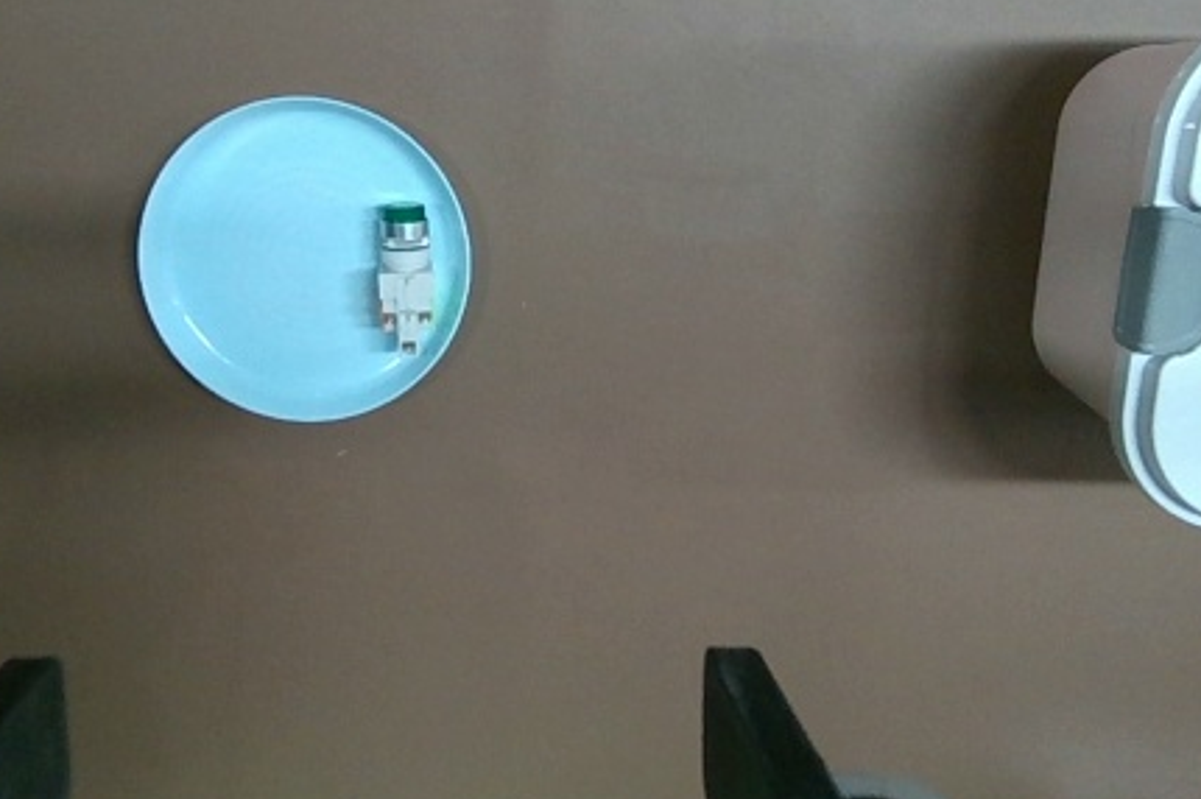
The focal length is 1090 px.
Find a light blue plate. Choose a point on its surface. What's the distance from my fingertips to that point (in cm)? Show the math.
Where the fingertips would meet: at (392, 676), depth ≈ 16.4 cm
Light blue plate: at (261, 230), depth ≈ 61.0 cm
Forward = object depth - fingertip depth = 61.0 - 16.4 = 44.6 cm
Right of the fingertips ≈ -10.2 cm
Down from the fingertips ≈ -8.3 cm
Total distance = √(forward² + right² + down²) = √(44.6² + (-10.2)² + (-8.3)²) = 46.5 cm
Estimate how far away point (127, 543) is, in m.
0.656
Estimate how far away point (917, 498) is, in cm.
64.7
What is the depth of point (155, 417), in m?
0.638
